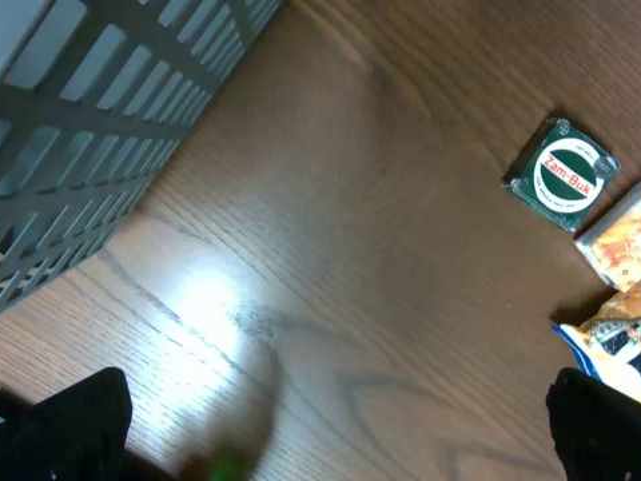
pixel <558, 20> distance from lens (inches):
12.9
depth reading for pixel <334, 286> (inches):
14.0
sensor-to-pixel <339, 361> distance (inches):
14.4
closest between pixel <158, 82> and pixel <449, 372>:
pixel <158, 82>
